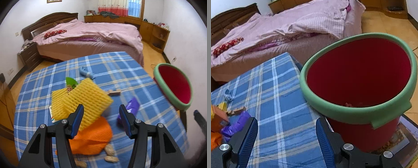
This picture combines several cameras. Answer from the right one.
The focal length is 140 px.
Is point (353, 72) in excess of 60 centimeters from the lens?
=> No
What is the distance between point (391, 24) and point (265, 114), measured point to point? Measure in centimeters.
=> approx 216.8 centimeters
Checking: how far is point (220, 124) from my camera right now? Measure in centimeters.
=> Roughly 24.9 centimeters from the viewpoint.
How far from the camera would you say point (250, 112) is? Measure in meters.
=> It's roughly 0.286 meters from the lens.
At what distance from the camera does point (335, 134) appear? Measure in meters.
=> The camera is 0.095 meters from point (335, 134).
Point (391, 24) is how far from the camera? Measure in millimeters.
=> Depth: 1724 millimeters.
